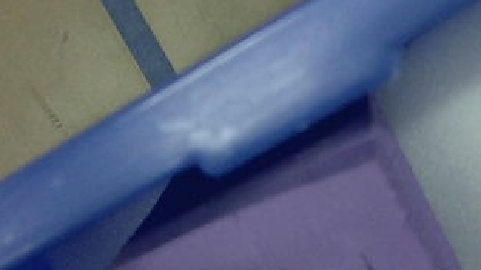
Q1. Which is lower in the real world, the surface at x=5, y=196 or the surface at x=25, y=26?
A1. the surface at x=25, y=26

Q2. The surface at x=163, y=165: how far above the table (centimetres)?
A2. 13.5 centimeters

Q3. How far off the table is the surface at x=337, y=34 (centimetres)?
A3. 13.5 centimeters

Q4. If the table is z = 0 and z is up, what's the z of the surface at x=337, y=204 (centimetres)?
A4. 9.5 centimeters

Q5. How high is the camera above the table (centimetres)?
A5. 22.8 centimeters

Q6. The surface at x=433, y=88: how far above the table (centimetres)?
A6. 2.9 centimeters

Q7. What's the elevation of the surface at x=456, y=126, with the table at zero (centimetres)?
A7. 2.9 centimeters

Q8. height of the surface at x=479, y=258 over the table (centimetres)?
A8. 2.8 centimeters

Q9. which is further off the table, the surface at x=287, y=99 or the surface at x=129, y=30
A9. the surface at x=287, y=99

